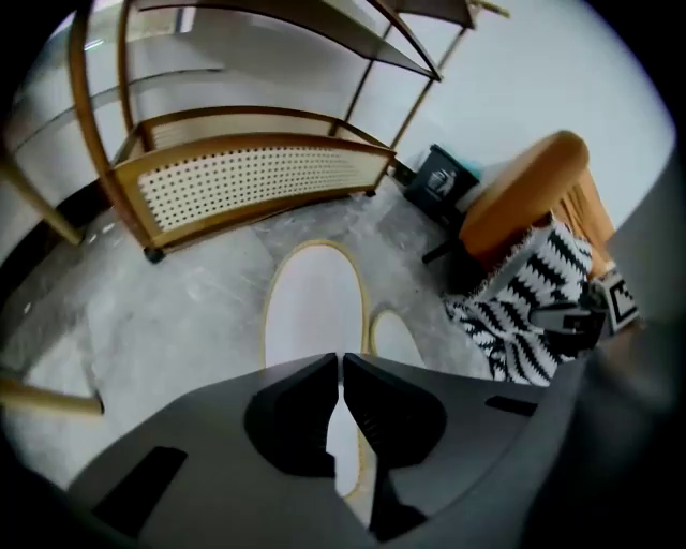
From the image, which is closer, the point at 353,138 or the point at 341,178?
the point at 341,178

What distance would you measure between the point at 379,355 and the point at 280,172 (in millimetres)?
382

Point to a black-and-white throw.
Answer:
(523, 290)

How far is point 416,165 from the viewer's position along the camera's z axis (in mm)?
780

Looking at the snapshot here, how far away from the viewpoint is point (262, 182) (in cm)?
24.8

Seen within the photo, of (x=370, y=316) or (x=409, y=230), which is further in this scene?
(x=409, y=230)

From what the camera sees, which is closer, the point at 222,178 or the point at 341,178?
the point at 222,178

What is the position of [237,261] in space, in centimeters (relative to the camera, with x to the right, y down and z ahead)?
(-19.4, -2.6, 27.2)

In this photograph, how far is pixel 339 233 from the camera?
0.41 meters

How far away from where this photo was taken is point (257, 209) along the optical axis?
28.8 centimetres

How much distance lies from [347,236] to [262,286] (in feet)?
0.82

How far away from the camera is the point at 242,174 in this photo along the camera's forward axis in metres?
0.21

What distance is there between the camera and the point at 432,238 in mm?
634

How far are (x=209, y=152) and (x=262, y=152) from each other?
0.08 m

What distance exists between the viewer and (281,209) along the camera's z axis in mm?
341

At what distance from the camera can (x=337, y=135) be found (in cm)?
52.6

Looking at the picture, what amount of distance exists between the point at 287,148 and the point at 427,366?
1.684 feet

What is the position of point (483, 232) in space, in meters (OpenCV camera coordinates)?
(0.331, -0.099, 0.299)
